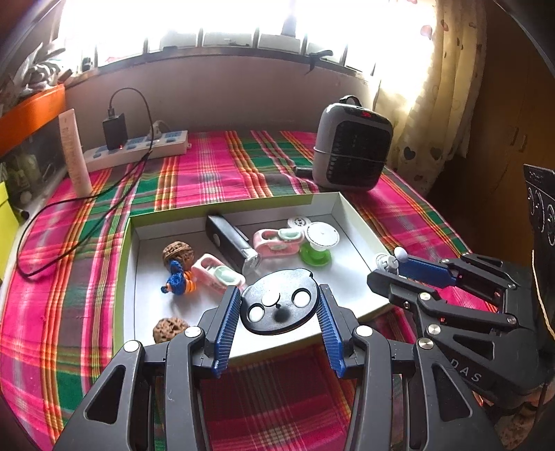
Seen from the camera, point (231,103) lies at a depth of 46.0 cm.
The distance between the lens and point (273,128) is 51.8 cm.
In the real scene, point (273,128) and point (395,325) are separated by 52.2 cm, point to point.
